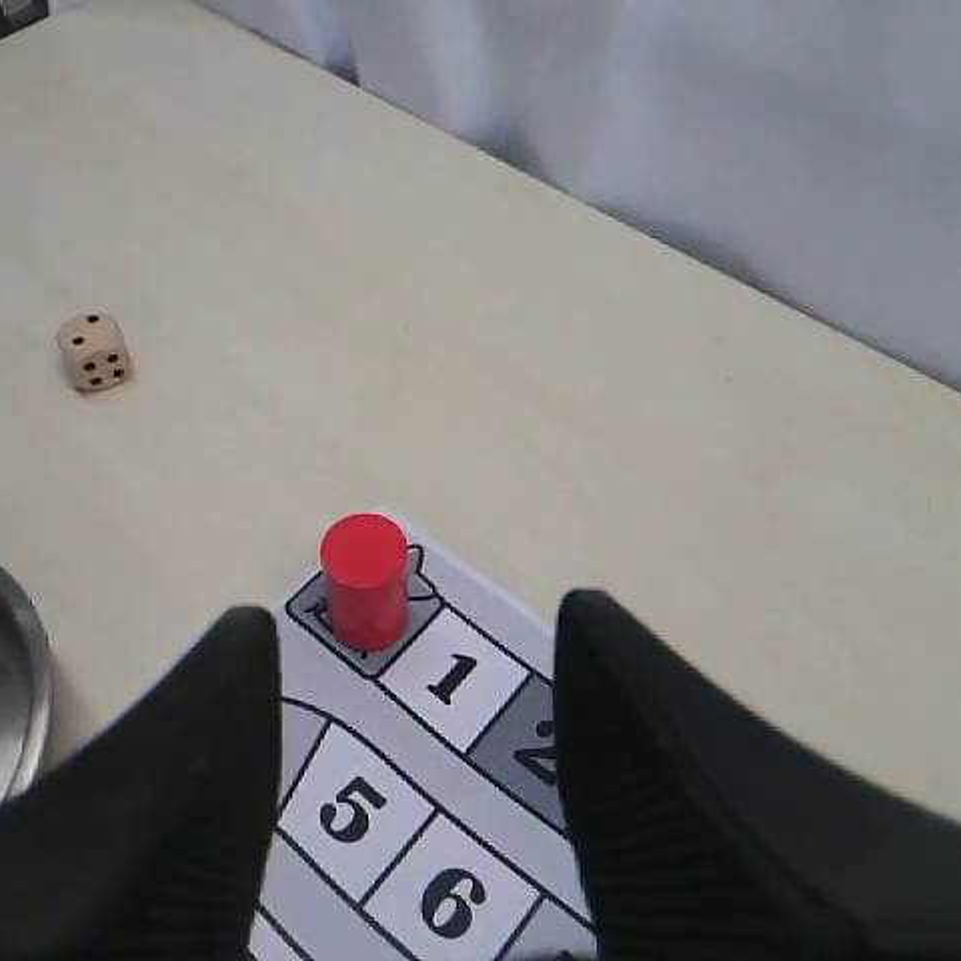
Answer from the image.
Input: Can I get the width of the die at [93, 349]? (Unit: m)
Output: 0.030 m
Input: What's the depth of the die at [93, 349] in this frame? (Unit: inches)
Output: 19.4 in
